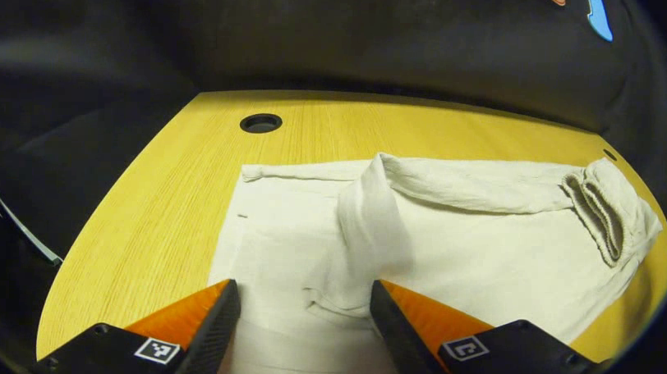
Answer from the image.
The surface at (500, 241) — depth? 0.174 m
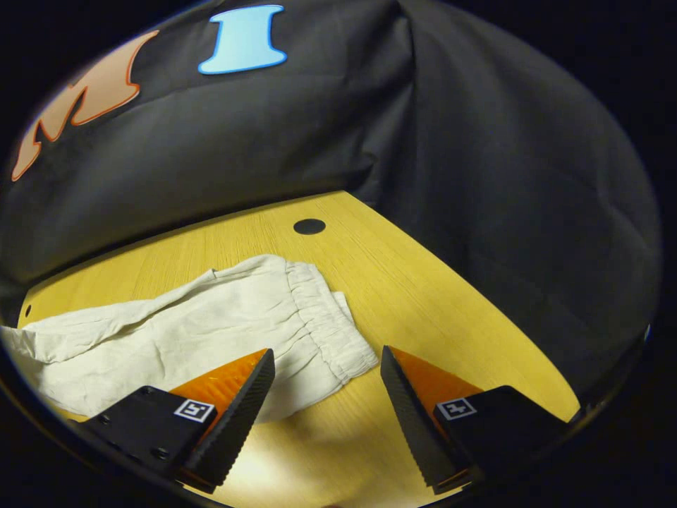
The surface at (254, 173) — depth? 0.371 m
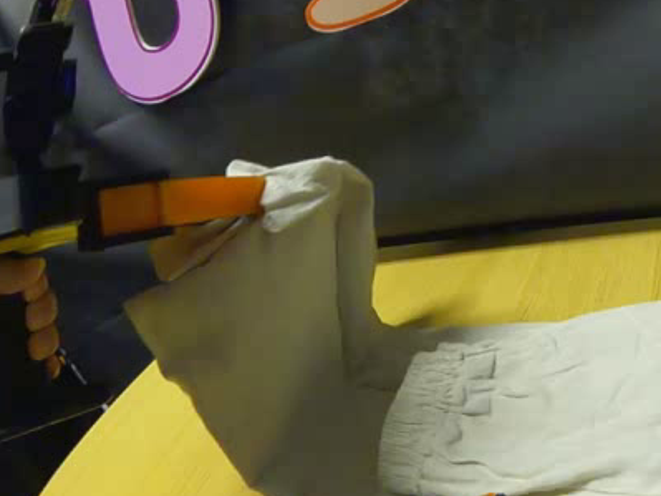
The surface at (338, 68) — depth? 0.605 m
